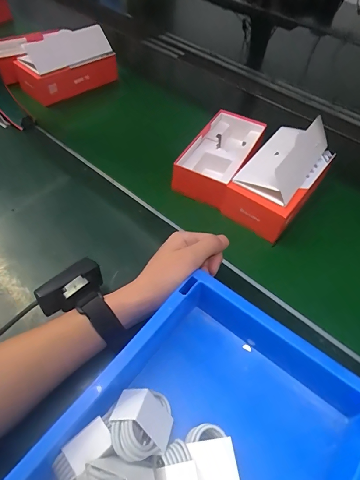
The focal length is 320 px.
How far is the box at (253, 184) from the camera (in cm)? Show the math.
Edges: (202, 128), (315, 189)
Physical size: about 19.8 cm
Size in the image = sqrt((315 - 202)^2 + (189 - 128)^2) = 128 px
Depth = focal length * physical size / size in the image = 320 * 19.8 / 128 = 49.5 cm
